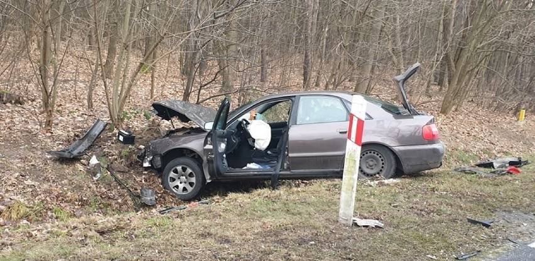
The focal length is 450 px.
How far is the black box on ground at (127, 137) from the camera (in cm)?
853.1
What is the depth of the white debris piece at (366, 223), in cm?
448.4
